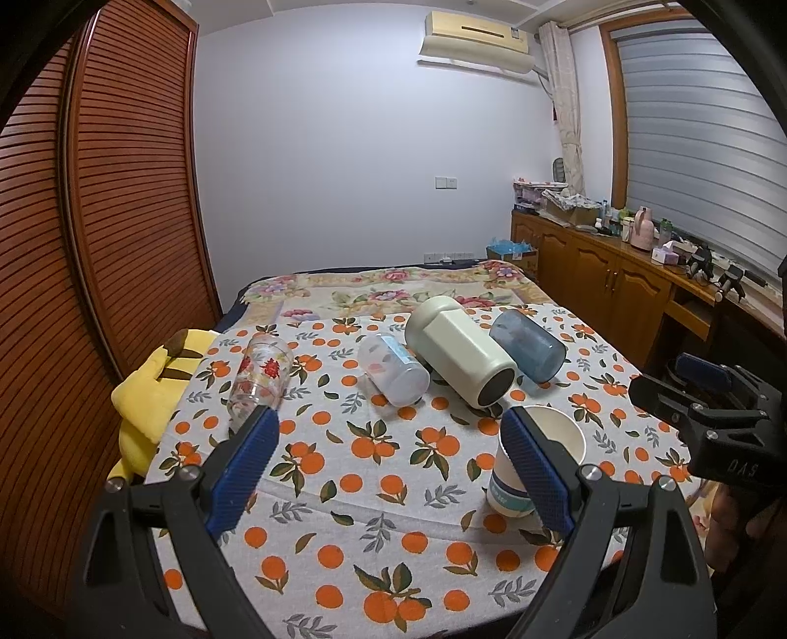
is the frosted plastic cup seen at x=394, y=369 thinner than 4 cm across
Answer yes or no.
no
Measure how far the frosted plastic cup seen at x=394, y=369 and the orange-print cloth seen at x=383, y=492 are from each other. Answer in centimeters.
Somewhere around 13.0 cm.
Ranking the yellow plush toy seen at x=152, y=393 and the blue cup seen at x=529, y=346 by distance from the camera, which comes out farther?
The yellow plush toy is further.
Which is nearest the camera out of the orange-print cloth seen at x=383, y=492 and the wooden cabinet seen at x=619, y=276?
The orange-print cloth is in front.
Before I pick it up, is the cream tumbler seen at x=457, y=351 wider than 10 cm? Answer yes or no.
no
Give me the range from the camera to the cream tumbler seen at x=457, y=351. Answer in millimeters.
About 325 mm from the camera.
